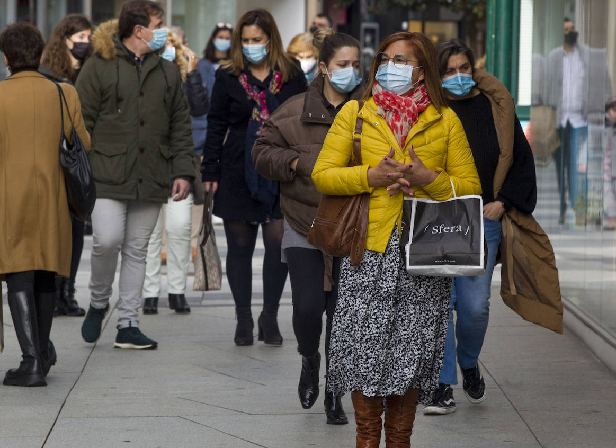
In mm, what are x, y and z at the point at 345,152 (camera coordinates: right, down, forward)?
(142, -273, 8977)

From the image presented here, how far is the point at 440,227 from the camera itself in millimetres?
8659

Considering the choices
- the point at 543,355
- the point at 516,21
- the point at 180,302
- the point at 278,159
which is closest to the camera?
the point at 278,159

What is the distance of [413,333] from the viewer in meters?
8.85

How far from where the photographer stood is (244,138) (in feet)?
45.6

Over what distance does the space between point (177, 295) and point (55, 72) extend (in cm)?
197

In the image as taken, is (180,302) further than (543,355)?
Yes

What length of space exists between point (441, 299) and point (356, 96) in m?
2.18

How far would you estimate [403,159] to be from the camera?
8807 millimetres

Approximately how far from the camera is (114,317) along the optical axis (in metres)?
16.2

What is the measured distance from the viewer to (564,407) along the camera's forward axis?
11.3m

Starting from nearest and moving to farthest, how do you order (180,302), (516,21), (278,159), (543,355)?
(278,159) < (543,355) < (180,302) < (516,21)

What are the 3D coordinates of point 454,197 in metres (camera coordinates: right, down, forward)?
(0.55, -0.10, 8.78)

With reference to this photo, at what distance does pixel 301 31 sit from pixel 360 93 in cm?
3864

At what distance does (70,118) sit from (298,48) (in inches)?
305

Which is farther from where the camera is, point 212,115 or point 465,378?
point 212,115

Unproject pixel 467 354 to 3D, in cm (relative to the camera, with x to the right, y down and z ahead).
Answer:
(77, 63, 1127)

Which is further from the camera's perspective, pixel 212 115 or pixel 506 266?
pixel 212 115

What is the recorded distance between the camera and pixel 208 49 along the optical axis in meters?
21.9

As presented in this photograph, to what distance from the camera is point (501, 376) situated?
12616mm

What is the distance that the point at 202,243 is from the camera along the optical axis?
1482 centimetres

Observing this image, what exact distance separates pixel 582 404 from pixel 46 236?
2.89 metres

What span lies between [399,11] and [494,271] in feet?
118
